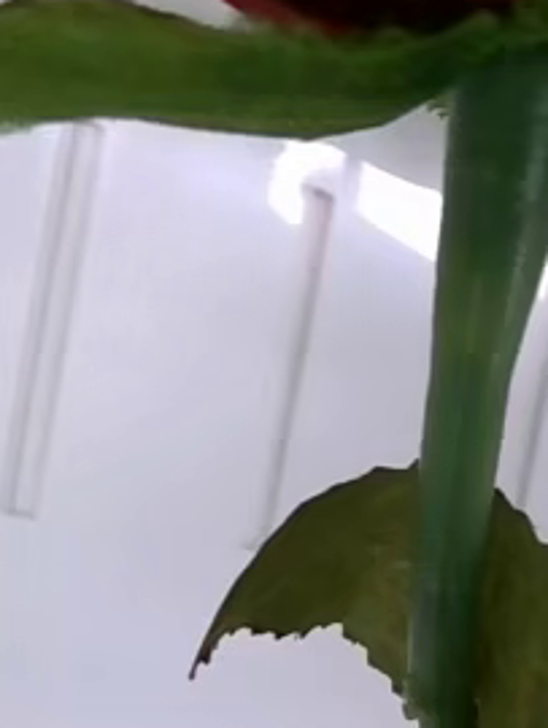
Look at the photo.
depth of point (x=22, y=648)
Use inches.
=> 7.9 in from the camera.
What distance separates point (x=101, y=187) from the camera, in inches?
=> Somewhere near 8.2 in.
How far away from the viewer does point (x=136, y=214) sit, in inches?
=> Estimated at 8.2 in.
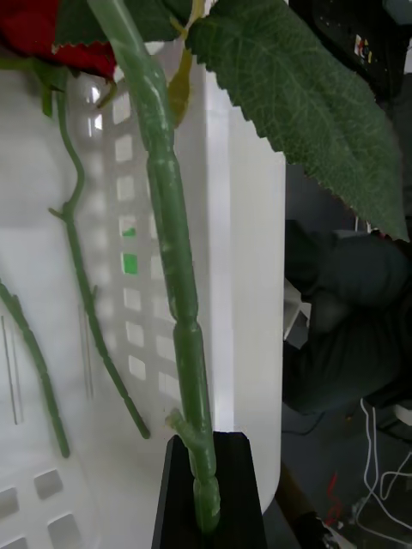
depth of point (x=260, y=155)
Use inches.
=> 13.4 in from the camera.
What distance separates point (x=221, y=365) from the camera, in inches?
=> Somewhere near 7.2 in.
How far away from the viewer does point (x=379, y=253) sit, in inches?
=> Estimated at 33.0 in.
